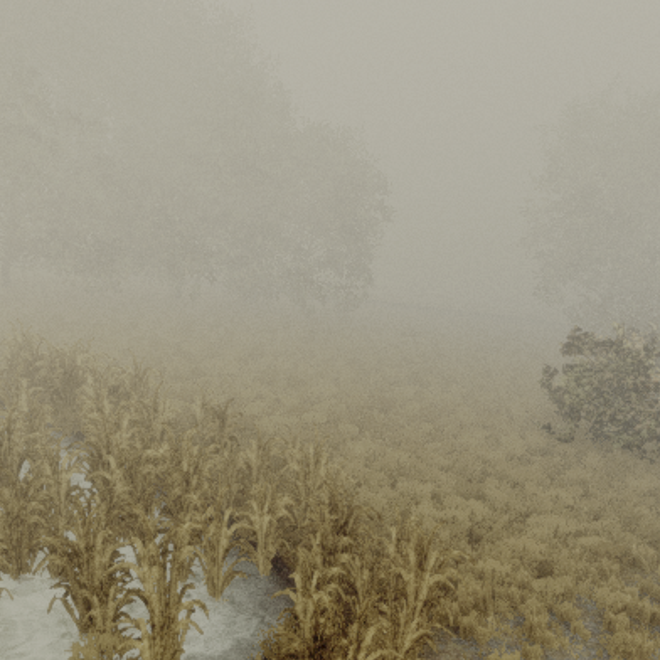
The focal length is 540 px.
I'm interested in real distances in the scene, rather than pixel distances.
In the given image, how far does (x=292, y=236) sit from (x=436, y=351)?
46.2 feet

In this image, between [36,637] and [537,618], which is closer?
[36,637]

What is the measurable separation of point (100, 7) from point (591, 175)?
94.5 feet

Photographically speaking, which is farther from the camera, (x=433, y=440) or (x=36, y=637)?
(x=433, y=440)

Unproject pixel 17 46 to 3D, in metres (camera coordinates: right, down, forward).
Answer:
(-12.90, -11.43, 23.80)

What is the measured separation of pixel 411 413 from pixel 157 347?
10.5m

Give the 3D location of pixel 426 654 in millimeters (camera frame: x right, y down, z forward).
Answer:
(1216, 4082, 6284)

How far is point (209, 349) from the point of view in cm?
2115

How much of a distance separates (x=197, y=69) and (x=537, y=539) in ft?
92.1

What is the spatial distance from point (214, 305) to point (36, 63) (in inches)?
598

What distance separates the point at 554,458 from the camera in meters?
14.0

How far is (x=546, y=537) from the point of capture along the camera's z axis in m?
9.58

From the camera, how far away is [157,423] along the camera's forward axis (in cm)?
1030

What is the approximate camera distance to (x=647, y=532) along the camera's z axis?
1034 cm

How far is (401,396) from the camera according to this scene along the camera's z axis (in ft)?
61.2

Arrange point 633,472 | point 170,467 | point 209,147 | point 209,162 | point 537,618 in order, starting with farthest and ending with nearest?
point 209,162
point 209,147
point 633,472
point 170,467
point 537,618

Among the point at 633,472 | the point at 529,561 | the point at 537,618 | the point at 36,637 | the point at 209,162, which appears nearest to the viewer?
the point at 36,637

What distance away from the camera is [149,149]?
1251 inches

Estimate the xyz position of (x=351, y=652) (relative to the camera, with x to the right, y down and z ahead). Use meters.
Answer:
(0.18, 2.75, 4.25)

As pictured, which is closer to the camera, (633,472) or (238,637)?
(238,637)
